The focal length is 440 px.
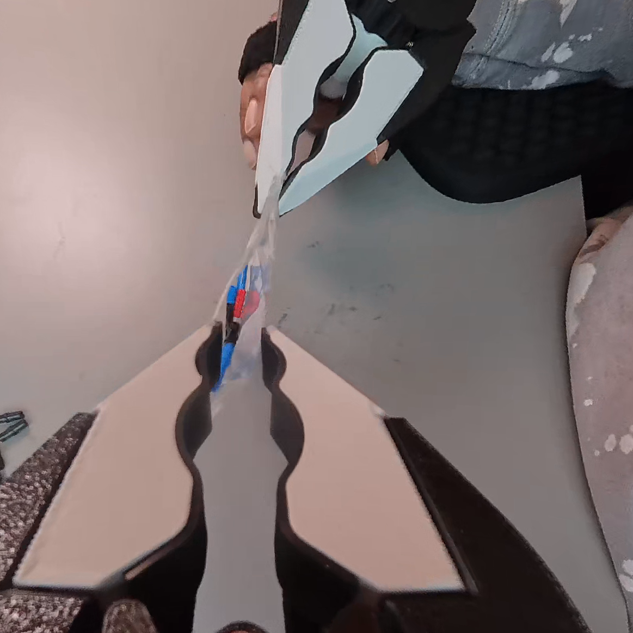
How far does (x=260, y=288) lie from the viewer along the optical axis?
6.71 inches

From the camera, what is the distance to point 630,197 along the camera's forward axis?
380 mm

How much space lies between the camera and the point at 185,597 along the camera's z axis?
0.220 feet

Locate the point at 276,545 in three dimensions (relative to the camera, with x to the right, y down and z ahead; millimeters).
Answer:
(-8, 43, 77)

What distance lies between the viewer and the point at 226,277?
11.08 inches

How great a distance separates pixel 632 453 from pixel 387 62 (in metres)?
0.216

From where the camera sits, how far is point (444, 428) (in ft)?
0.842

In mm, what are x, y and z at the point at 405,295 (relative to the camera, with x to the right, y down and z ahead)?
(53, -9, 294)

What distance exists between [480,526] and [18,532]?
7.5 centimetres

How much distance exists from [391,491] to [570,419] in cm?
23.5

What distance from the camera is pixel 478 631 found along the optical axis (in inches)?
2.25

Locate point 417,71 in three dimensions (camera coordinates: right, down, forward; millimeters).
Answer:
(44, -113, 240)

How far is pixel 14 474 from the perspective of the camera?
69 mm

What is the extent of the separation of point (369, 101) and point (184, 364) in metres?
0.175

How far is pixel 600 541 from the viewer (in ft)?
0.791

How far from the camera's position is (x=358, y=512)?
0.239 feet

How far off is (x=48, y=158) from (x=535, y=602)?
0.363 meters
